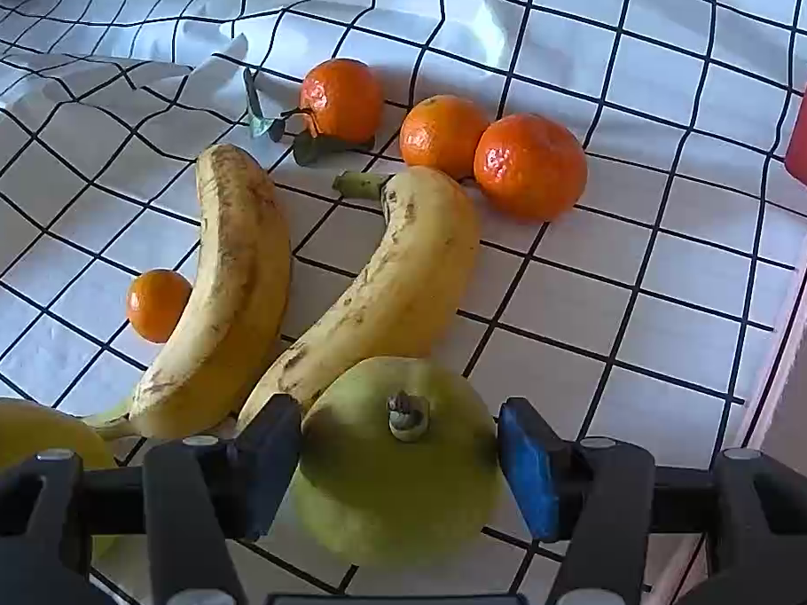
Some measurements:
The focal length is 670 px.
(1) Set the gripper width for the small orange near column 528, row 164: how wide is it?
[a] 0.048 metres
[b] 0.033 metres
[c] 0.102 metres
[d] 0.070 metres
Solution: a
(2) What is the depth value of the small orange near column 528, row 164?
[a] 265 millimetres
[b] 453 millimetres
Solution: a
